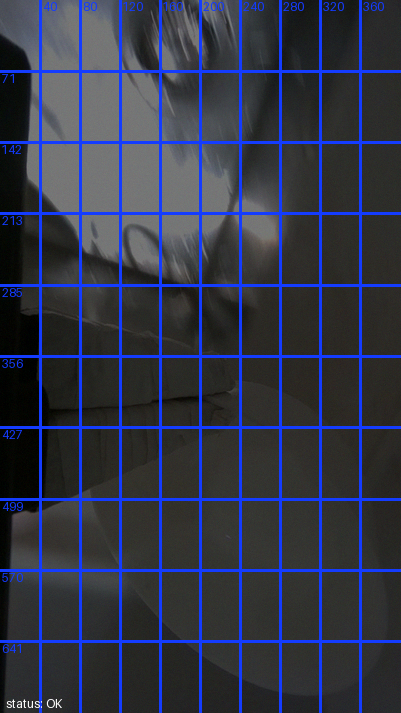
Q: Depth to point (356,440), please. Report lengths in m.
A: 0.281 metres.
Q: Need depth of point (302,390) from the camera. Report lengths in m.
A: 0.303 metres.
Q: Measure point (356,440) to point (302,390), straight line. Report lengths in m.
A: 0.057 metres.
